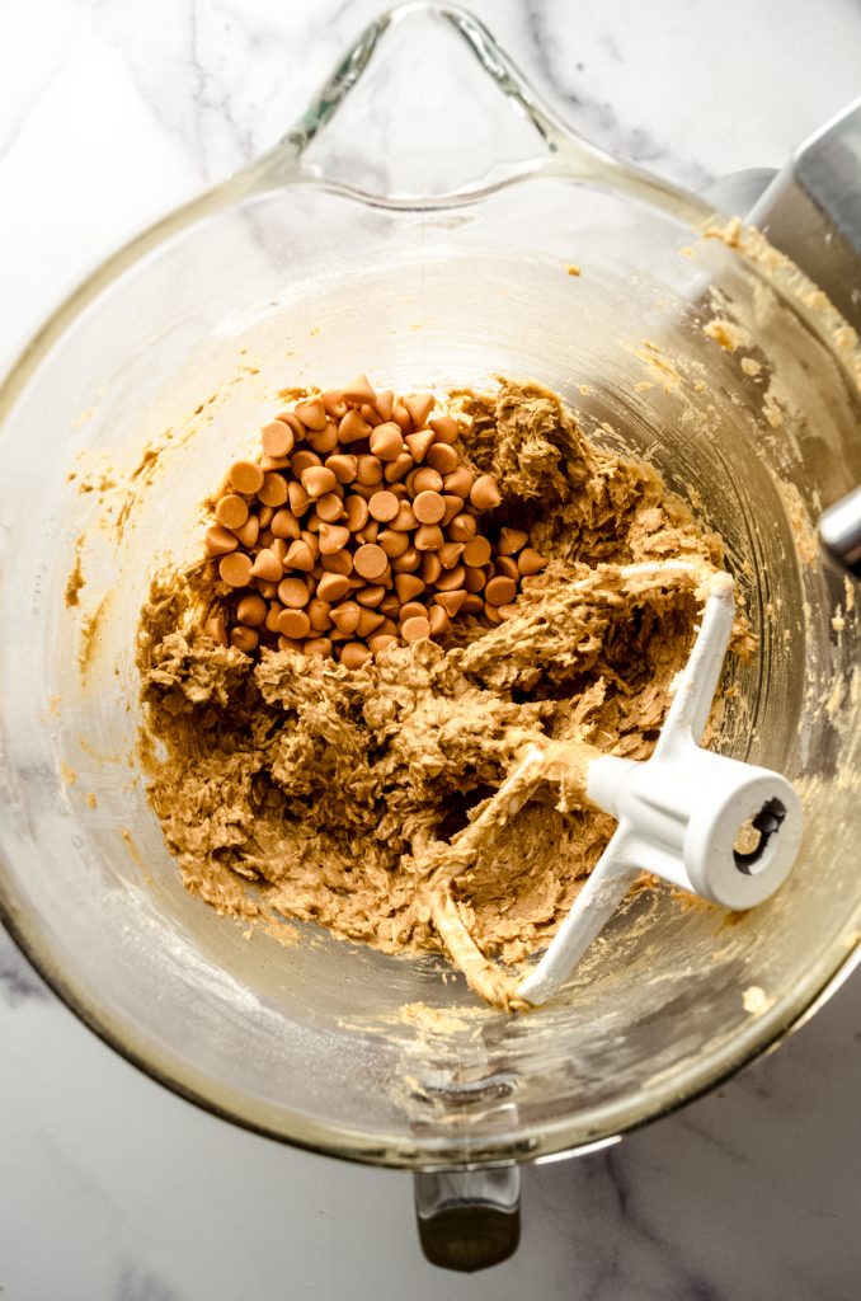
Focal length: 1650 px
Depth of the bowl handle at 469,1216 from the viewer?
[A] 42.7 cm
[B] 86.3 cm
A
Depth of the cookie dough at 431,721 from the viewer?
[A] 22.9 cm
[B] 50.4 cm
B
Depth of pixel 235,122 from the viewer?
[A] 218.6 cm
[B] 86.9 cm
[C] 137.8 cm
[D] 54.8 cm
D
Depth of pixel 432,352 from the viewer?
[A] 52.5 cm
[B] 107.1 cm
A
